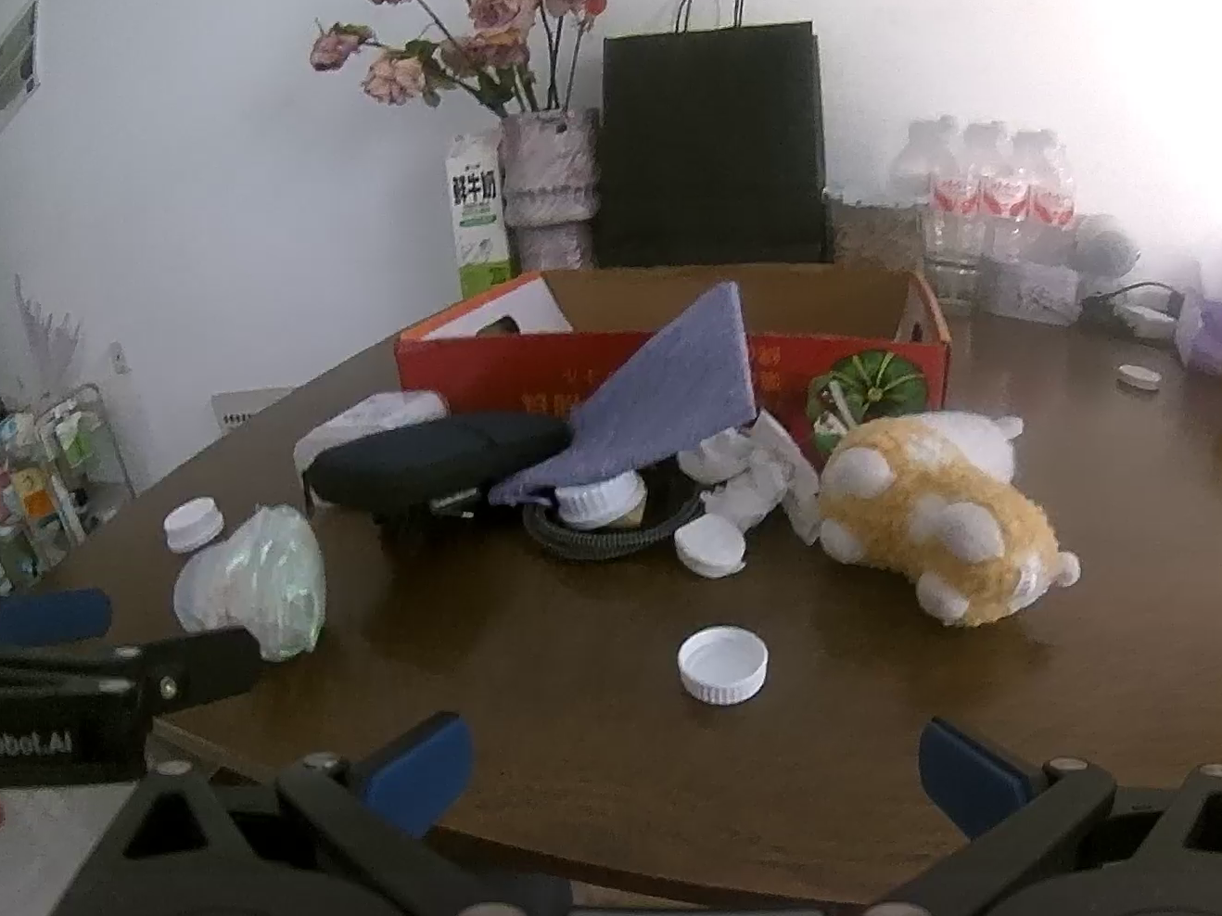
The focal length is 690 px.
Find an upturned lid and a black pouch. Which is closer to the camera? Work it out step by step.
Upturned lid: pixel (723, 664), depth ~ 23.4 cm
Black pouch: pixel (438, 458), depth ~ 29.7 cm
Compare the depths: 23.4 < 29.7
Answer: upturned lid
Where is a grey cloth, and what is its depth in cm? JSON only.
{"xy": [668, 402], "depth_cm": 31.8}
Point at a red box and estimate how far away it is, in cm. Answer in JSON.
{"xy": [475, 370], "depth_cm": 39.8}
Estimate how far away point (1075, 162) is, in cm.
66.6
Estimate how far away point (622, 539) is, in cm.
29.4
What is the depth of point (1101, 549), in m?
0.298
